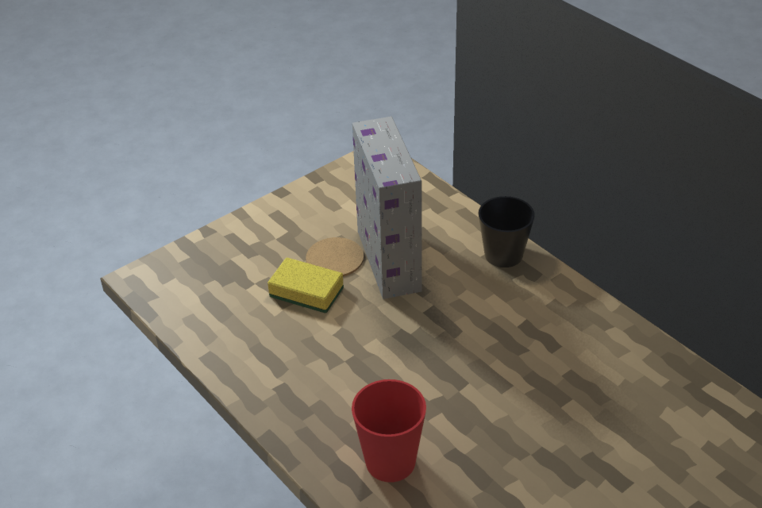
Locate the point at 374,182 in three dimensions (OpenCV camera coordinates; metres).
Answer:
(-0.009, -0.094, 1.460)

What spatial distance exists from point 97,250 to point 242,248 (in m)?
1.169

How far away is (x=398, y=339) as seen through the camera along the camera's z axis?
4.943 ft

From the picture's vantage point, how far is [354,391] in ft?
4.716

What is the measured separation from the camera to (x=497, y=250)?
1584 mm

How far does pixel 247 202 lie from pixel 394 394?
159.3 cm

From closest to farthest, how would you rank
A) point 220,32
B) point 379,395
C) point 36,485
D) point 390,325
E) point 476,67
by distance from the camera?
point 379,395
point 390,325
point 476,67
point 36,485
point 220,32

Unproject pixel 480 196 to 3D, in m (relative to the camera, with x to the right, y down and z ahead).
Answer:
(0.184, -0.106, 2.031)

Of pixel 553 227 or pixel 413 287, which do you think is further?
pixel 553 227

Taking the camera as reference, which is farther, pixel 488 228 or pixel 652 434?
pixel 488 228

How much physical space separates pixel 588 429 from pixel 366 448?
11.51 inches

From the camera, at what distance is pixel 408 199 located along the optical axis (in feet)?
4.781

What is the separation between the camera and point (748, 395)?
1416 millimetres

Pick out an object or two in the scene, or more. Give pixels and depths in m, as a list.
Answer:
- sponge (305,285): 1.549 m
- coaster (336,255): 1.634 m

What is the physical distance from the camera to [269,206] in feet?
5.675

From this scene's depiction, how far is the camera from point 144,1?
3659 millimetres

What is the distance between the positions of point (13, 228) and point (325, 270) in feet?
4.887

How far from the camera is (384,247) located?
1502 mm
